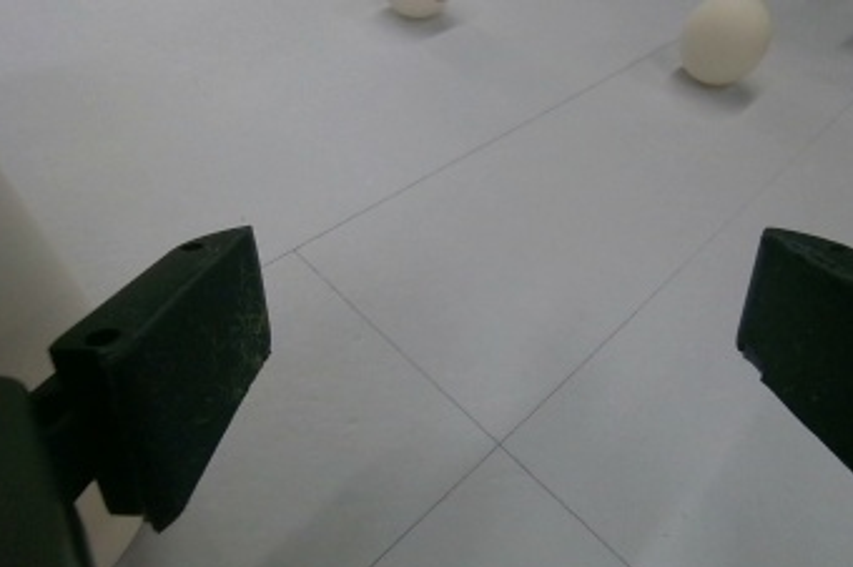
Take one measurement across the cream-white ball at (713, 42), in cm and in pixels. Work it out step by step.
True size ~ 3.8 cm
Edges: (681, 42), (768, 42)
Size in pixels = 768 - 681 = 87 px
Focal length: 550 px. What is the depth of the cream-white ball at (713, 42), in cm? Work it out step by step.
Depth = focal length * true size / size in pixels = 550 * 3.8 / 87 = 24.0 cm
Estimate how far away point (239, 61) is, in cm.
24.7
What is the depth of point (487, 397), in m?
0.15
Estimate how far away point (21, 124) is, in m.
0.20
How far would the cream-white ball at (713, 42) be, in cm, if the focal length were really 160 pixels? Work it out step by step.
Depth = focal length * true size / size in pixels = 160 * 3.8 / 87 = 7.0 cm
